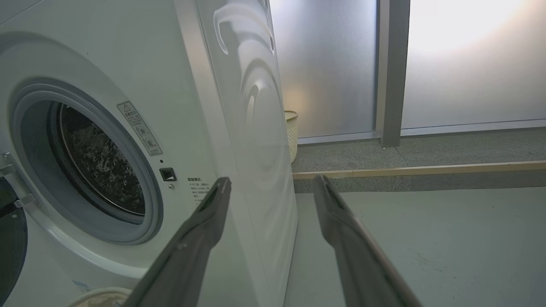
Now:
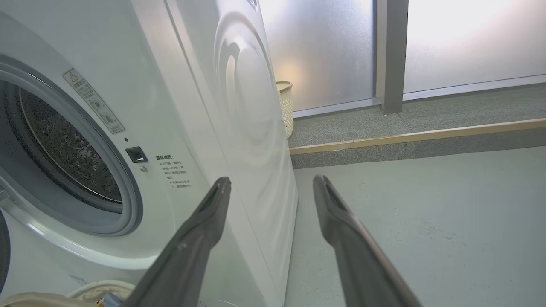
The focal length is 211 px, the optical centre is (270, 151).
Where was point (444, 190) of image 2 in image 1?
[437, 224]
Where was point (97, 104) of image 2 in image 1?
[142, 130]
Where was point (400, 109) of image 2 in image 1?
[398, 143]
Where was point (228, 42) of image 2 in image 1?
[251, 85]
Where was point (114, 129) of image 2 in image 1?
[152, 152]
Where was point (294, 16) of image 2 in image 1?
[304, 53]
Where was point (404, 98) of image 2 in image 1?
[402, 133]
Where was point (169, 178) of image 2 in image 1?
[195, 196]
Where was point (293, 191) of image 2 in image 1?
[293, 215]
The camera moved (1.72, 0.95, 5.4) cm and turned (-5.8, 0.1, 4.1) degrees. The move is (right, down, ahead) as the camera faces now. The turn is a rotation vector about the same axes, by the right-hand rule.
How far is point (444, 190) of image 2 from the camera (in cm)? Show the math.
Match in image 1: (437, 224)
Lens distortion: small
Without the rotation = (437, 224) rotated by (5.8, -0.1, -4.1) degrees = (436, 189)
Disparity in x = 436 − 444 = -8 px, too small to triangulate
Estimated depth ≈ 71.2 cm
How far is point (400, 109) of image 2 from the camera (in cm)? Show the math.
Match in image 1: (398, 143)
Lens distortion: small
Without the rotation = (398, 143) rotated by (5.8, -0.1, -4.1) degrees = (397, 112)
Disparity in x = 397 − 400 = -3 px, too small to triangulate
Estimated depth ≈ 102.0 cm
